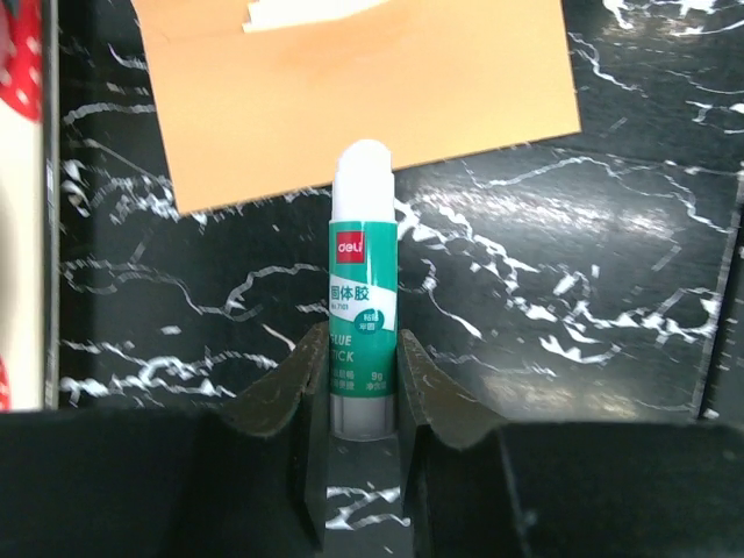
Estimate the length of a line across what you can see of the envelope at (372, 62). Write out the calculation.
True size ≈ 21.9 cm
Edge pixels: (157, 107), (563, 24)
Size in pixels = √((563 - 157)² + (107 - 24)²) = 414 px
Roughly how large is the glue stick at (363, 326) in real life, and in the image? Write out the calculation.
True size ≈ 8.1 cm
Edge pixels: (363, 140), (363, 440)
Size in pixels = 440 - 140 = 300 px
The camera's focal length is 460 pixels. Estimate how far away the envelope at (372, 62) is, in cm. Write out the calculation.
Distance = focal length × true size / size in pixels = 460 × 21.9 / 414 = 24.3 cm
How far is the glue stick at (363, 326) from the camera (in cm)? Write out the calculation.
Distance = focal length × true size / size in pixels = 460 × 8.1 / 300 = 12.4 cm
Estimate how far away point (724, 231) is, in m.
0.228
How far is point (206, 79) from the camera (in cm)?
24.7
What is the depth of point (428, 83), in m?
0.235
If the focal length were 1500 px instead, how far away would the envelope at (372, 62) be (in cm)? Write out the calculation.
Distance = focal length × true size / size in pixels = 1500 × 21.9 / 414 = 79.3 cm
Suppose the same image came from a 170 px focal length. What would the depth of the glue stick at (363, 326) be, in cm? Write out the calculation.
Distance = focal length × true size / size in pixels = 170 × 8.1 / 300 = 4.6 cm
